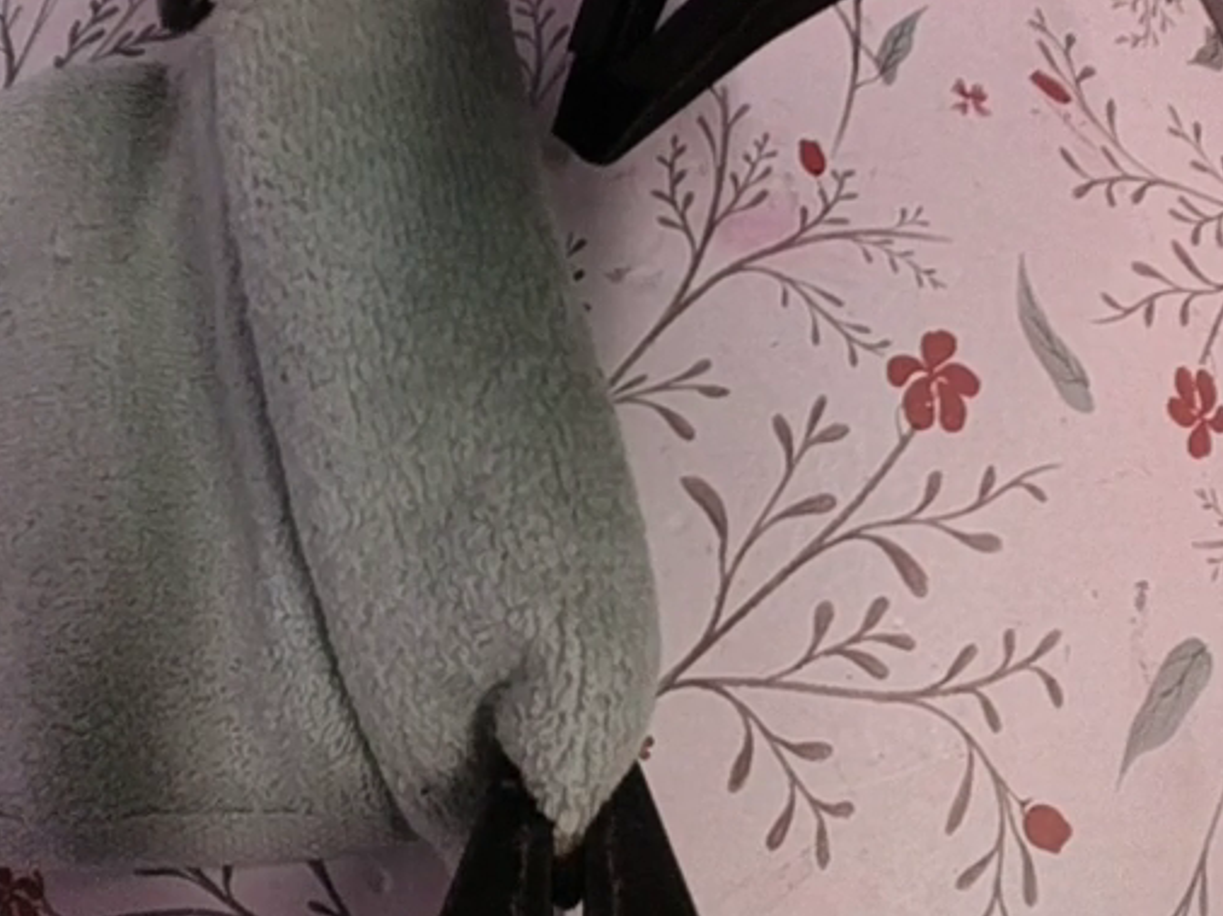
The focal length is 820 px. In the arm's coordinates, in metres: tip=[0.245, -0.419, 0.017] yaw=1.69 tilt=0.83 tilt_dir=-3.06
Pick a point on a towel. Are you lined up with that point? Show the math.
Towel: at (221, 518)
Going straight down, the gripper lands at: (565, 777)
Gap right in the picture ≈ -0.047 m
Gap up in the picture ≈ 0.034 m
Picture right, in the arm's axes = (cos(yaw), sin(yaw)) = (cos(1.69), sin(1.69)) = (-0.119, 0.993)
Picture up, in the arm's axes = (-sin(yaw), cos(yaw)) = (-0.993, -0.119)
Move = gap right × picture right + gap up × picture up = -0.047 × (-0.119, 0.993) + 0.034 × (-0.993, -0.119) = (-0.028, -0.051) m
Target = tip + move = (0.245, -0.419) + (-0.028, -0.051) = (0.217, -0.470) m
Length of the move = √((-0.028)² + (-0.051)²) = 0.058 m
Lined up (within 0.02 m)? 0.058 ≥ 0.02, so no
